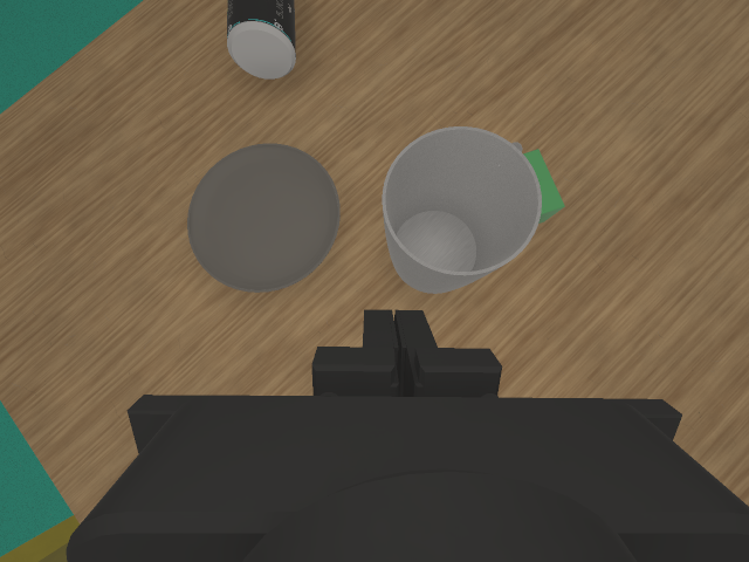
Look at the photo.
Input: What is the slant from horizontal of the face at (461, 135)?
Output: about 88°
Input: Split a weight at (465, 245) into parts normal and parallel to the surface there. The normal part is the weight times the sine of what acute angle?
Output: about 90°
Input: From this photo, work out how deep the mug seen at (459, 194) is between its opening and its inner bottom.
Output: about 12.2 cm
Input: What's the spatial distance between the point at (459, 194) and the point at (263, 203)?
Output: about 19.7 cm
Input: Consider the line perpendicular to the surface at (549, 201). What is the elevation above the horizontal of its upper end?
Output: about 90°
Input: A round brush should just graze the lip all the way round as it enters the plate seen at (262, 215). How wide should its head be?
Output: about 15.3 cm
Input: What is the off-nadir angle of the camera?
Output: about 10°
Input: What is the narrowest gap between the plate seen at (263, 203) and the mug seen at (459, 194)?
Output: about 5.3 cm
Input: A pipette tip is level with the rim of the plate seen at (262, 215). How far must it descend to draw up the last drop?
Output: about 0.9 cm
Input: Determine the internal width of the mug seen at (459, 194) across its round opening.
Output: about 9.0 cm
